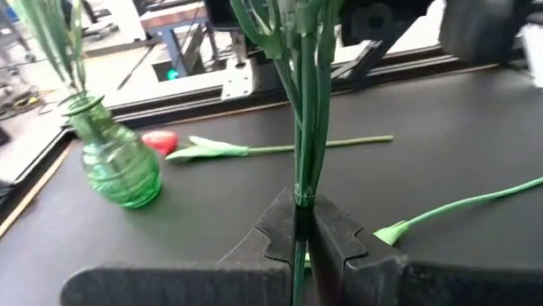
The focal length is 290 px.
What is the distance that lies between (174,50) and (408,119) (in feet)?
4.745

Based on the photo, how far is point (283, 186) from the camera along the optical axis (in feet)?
1.107

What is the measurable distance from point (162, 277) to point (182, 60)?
1744 mm

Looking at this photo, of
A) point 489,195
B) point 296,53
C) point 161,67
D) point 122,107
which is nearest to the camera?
point 296,53

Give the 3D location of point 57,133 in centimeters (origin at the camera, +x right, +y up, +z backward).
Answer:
(-39.1, 3.5, -52.3)

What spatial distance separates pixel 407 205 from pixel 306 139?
0.789 ft

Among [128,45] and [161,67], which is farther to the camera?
[128,45]

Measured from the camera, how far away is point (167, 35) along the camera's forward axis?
1.506 m

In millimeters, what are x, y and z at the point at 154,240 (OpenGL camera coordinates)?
(-126, -95, -309)

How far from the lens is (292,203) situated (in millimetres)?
92

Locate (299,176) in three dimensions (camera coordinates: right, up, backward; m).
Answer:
(0.009, -0.008, -0.093)

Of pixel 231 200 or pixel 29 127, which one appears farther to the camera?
pixel 29 127

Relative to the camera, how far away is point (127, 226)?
333mm

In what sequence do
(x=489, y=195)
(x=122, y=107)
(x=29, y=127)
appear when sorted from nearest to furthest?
1. (x=489, y=195)
2. (x=122, y=107)
3. (x=29, y=127)

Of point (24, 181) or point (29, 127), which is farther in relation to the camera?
point (29, 127)

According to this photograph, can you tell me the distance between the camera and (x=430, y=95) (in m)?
0.433

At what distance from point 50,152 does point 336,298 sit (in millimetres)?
568

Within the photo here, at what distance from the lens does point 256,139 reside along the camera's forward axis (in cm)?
42.1

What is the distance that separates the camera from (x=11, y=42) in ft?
14.251

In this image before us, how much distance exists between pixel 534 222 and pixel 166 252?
346 mm

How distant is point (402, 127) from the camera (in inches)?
15.16

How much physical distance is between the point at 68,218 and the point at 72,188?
6.6cm

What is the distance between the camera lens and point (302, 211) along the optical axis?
0.296ft
